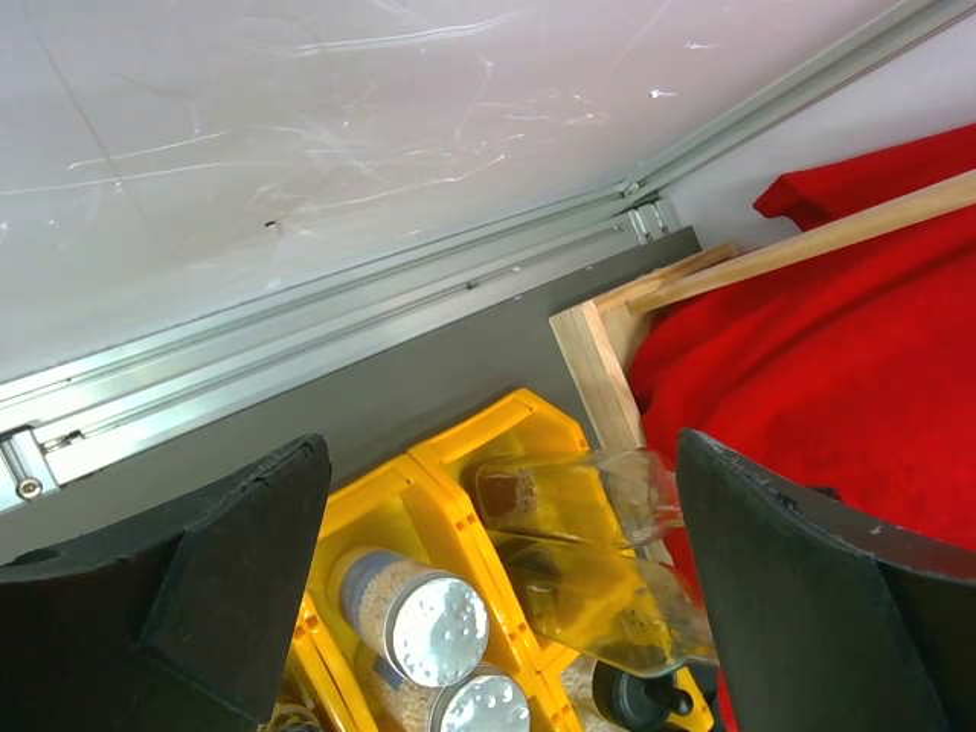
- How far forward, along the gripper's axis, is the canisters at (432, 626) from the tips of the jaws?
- approx. 1.7 centimetres
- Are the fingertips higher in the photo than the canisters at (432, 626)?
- yes
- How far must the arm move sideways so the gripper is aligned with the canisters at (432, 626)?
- left by 3.5 centimetres
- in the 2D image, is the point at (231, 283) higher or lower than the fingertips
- higher
